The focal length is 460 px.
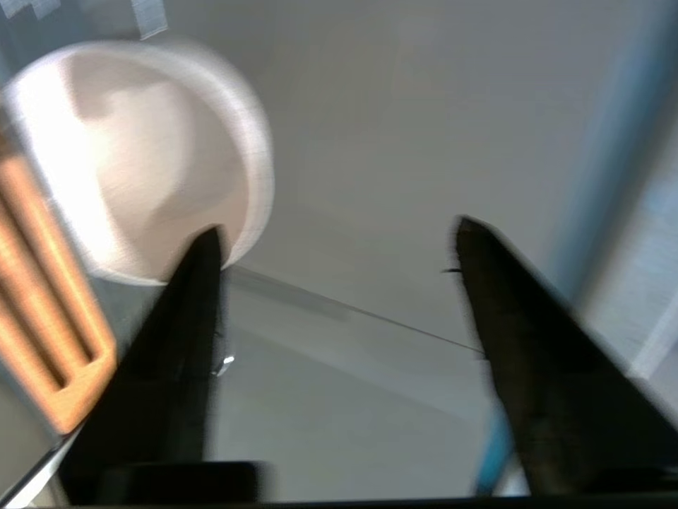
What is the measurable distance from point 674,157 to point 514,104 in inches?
3.15

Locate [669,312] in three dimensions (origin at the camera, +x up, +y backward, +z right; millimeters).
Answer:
(-34, -274, 190)

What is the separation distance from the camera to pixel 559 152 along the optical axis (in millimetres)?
266

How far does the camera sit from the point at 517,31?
23.8 cm

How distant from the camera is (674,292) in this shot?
26.6cm

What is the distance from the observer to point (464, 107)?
0.271m

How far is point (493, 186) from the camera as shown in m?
0.295

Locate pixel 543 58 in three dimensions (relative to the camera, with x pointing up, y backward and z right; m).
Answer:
(0.100, -0.240, 0.104)

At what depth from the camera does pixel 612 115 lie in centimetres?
25.0

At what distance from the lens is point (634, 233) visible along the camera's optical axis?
0.844 feet

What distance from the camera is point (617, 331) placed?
296 millimetres

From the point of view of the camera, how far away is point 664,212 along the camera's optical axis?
0.797 feet

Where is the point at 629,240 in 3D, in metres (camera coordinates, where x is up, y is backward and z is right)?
(0.007, -0.261, 0.160)
